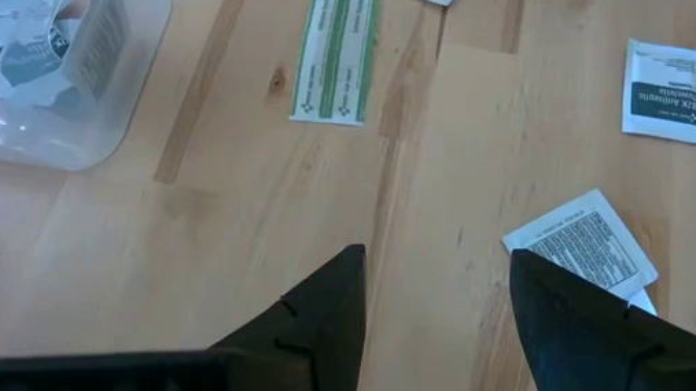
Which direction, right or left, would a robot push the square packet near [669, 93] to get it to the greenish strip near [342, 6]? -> left
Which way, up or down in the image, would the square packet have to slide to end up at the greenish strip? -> up
